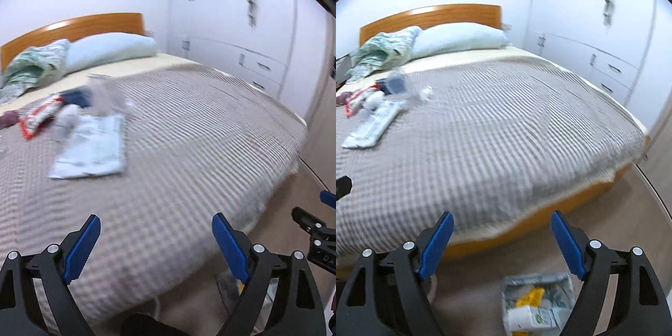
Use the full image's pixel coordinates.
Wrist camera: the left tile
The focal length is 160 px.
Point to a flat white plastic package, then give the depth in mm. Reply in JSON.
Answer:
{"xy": [91, 148], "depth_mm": 260}

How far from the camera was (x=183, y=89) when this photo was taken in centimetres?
57.4

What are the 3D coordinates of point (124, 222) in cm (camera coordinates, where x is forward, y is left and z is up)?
(19.0, 5.5, -6.9)

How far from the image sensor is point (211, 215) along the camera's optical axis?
0.21 meters

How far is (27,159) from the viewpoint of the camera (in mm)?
242

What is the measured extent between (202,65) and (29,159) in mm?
1022

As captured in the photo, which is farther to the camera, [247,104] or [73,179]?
[247,104]

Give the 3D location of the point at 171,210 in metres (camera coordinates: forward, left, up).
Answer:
(0.211, -0.005, -0.057)

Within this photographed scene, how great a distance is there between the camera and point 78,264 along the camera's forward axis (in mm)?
63

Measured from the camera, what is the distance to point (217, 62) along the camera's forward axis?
4.536 feet

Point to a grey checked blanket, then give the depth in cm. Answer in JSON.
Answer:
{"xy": [183, 144], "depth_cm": 31.4}

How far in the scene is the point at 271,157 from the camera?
12.88 inches

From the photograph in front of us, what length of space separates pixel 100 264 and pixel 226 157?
0.28m

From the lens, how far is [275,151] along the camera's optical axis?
0.35 m

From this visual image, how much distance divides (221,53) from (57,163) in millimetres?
1761

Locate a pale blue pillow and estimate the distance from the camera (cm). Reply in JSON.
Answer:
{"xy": [111, 50], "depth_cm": 93.2}

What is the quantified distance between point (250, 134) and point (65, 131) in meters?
0.46

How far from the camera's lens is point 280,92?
993 millimetres

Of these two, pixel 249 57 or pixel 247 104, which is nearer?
pixel 247 104

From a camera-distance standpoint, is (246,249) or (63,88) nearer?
(246,249)

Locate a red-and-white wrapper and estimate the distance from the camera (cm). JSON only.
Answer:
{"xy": [39, 115], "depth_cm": 29.1}
